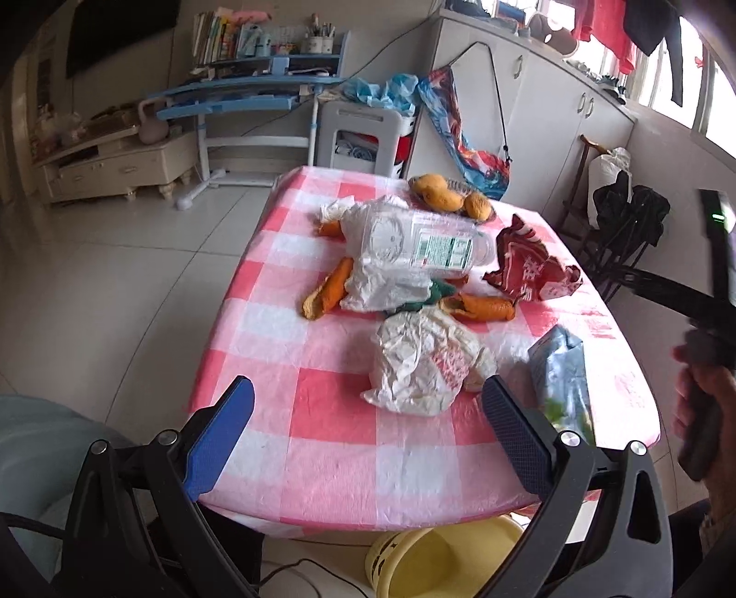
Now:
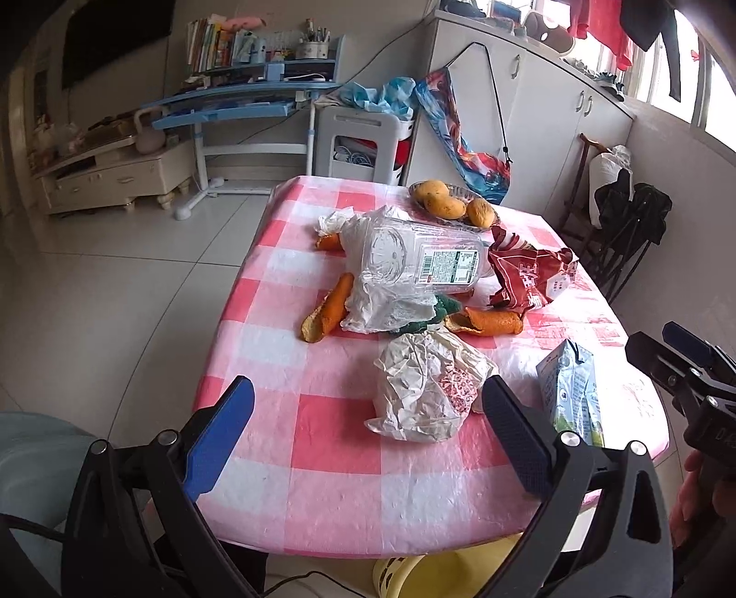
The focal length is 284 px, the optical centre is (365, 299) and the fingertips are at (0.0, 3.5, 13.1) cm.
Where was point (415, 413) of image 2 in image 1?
[409, 386]
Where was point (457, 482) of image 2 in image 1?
[450, 456]
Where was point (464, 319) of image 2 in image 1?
[458, 303]
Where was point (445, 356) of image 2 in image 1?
[438, 333]
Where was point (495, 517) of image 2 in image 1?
[487, 493]
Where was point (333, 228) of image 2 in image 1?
[334, 215]
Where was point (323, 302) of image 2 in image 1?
[323, 283]
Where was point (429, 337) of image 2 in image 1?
[424, 316]
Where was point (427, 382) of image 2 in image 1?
[420, 357]
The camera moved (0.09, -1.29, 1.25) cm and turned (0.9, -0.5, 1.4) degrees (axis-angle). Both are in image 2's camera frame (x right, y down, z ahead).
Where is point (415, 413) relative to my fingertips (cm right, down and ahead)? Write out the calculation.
Same point in image 1: (409, 386)
Lens distortion: too large to triangulate
Estimated depth ≈ 16.9 cm
Right of the camera ≈ 3.2 cm
Down from the camera ≈ 7.3 cm
From the fingertips = (right, down, depth) - fingertips = (3.2, 7.3, 16.9) - (0.0, 3.5, 13.1) = (3.2, 3.8, 3.8) cm
Is that point where the fingertips would close? no
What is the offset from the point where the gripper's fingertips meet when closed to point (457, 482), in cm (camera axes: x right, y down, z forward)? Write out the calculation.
Same point in image 1: (450, 456)
Lens distortion: too large to triangulate
Estimated depth ≈ 15.4 cm
Right of the camera ≈ 6.2 cm
Down from the camera ≈ 12.3 cm
From the fingertips = (right, down, depth) - fingertips = (6.2, 12.3, 15.4) - (0.0, 3.5, 13.1) = (6.2, 8.8, 2.3) cm
Is that point where the fingertips would close? no
